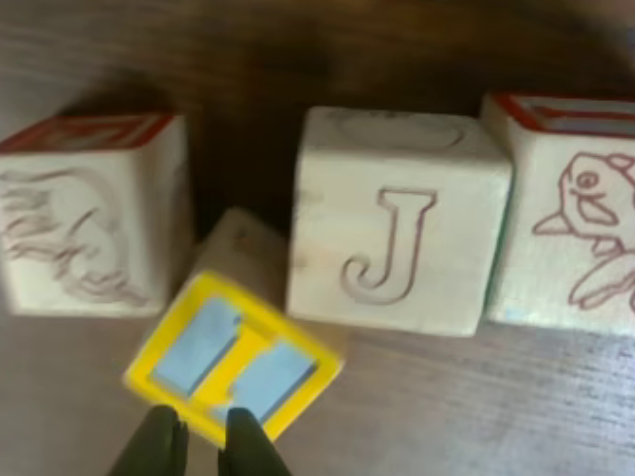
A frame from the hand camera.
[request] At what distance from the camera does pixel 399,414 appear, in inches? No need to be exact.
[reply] approximately 6 in
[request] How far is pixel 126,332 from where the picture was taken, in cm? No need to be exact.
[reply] approximately 14 cm
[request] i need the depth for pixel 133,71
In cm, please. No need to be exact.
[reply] approximately 12 cm
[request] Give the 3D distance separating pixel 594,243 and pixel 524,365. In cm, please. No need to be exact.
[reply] approximately 5 cm
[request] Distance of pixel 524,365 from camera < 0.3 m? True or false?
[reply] true
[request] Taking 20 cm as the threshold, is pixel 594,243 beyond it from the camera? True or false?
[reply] false
